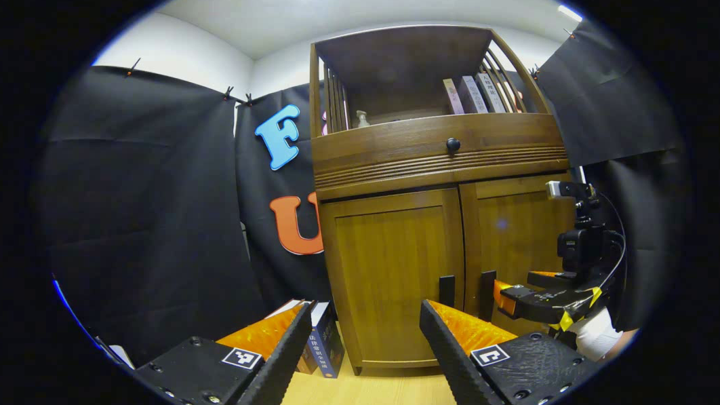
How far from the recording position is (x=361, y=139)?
39.2cm

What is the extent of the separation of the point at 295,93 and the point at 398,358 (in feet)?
4.087

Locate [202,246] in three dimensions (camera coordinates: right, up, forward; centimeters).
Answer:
(-62.1, -18.8, 67.1)

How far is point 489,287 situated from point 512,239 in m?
0.114

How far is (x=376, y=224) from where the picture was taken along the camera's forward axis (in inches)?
15.22

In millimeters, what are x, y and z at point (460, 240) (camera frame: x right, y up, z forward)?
(178, -76, 351)

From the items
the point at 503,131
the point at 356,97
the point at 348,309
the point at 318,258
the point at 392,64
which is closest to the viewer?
the point at 503,131

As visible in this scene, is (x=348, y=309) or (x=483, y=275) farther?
(x=348, y=309)

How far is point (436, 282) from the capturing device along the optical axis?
0.361 m

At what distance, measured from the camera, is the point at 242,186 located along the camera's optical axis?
0.922 m

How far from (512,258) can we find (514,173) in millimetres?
181

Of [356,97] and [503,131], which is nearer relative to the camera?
[503,131]

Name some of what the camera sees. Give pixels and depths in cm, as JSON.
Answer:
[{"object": "round knob", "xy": [453, 144], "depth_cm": 33.6}]

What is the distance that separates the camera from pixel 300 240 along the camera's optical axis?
893mm

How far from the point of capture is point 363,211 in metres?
0.391

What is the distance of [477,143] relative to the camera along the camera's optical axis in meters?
0.338

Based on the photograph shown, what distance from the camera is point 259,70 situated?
1.180 m

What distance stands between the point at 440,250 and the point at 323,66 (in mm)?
643
